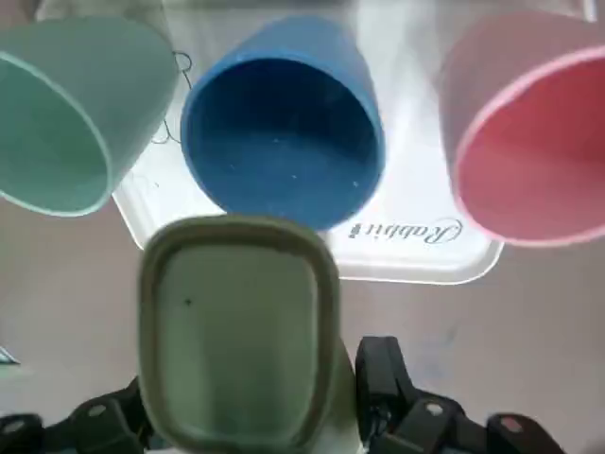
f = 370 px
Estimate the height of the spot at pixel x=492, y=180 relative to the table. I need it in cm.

7.0

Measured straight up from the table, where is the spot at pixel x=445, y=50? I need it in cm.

0.0

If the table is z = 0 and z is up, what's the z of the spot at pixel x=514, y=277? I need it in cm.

0.0

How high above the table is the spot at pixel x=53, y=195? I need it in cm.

9.7

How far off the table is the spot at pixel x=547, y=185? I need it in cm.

7.5

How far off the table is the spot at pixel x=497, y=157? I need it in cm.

4.8

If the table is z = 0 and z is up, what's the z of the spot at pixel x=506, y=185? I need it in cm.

7.2

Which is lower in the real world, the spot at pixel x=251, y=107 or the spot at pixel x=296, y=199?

spot at pixel x=251, y=107

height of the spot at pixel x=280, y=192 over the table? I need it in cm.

8.6

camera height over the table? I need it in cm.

22.6

